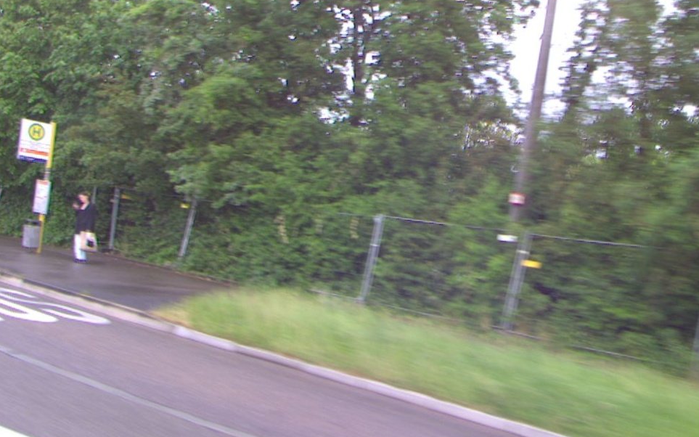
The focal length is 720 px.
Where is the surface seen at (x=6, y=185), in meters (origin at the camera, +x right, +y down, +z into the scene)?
(-11.07, -0.99, 24.95)

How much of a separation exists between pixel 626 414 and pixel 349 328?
4094mm

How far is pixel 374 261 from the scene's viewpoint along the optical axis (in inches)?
607

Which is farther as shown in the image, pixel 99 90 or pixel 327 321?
pixel 99 90

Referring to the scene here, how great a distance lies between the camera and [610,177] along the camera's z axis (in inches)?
536

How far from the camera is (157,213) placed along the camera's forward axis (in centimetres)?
2206

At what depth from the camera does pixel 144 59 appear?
19.3m

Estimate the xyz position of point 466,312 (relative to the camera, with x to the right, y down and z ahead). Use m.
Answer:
(2.29, 1.77, 13.72)

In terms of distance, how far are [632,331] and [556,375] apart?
545 centimetres

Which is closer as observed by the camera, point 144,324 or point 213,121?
point 144,324

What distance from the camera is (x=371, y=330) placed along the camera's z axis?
9.57 meters

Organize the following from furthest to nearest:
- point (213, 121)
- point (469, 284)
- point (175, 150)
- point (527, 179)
point (175, 150)
point (213, 121)
point (527, 179)
point (469, 284)

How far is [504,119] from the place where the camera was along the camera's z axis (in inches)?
676

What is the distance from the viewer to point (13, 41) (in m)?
25.9

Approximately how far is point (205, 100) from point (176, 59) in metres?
2.11

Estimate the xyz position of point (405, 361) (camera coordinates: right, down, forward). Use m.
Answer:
(0.66, 1.59, 8.23)

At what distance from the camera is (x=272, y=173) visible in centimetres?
1670

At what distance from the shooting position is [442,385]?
770 cm

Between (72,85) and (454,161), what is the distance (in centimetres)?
1313

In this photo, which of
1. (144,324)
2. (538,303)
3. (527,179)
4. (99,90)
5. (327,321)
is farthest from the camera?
(99,90)

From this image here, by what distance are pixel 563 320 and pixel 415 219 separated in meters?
4.37

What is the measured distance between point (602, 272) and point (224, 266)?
10.1m

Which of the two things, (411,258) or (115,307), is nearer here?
(115,307)
